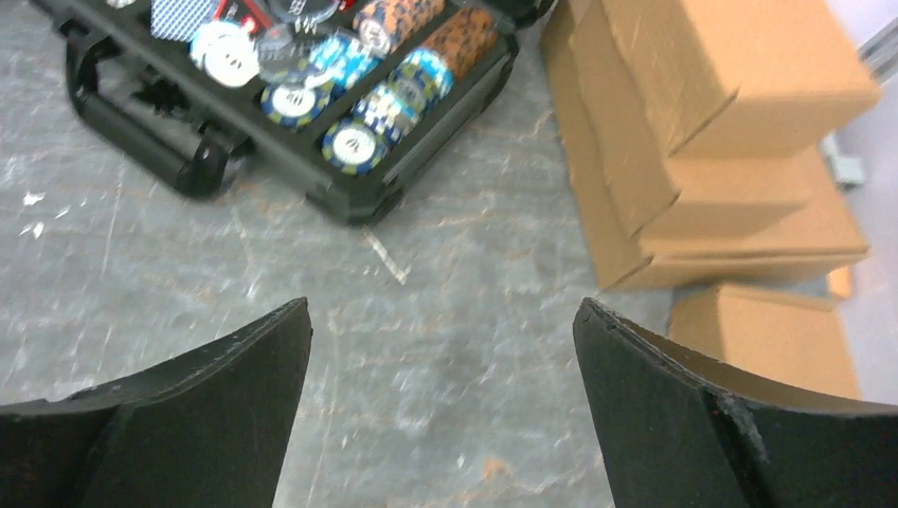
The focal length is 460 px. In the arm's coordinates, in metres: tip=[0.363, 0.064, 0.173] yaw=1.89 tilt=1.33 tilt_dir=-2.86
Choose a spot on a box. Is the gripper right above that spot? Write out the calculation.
Box: pixel (768, 330)
Where the gripper would land: (401, 387)
Error right in the image ≈ 0.235 m
Error up in the image ≈ 0.034 m
Image right, in the arm's axes = (cos(yaw), sin(yaw)) = (cos(1.89), sin(1.89)) = (-0.314, 0.949)
Image up, in the arm's axes = (-sin(yaw), cos(yaw)) = (-0.949, -0.314)
Move = error right × image right + error up × image up = 0.235 × (-0.314, 0.949) + 0.034 × (-0.949, -0.314) = (-0.106, 0.212) m
Goal = tip + move = (0.363, 0.064) + (-0.106, 0.212) = (0.257, 0.276) m
Distance to move = √((-0.106)² + 0.212²) = 0.237 m
Lined up (within 0.02 m)? 0.237 ≥ 0.02, so no
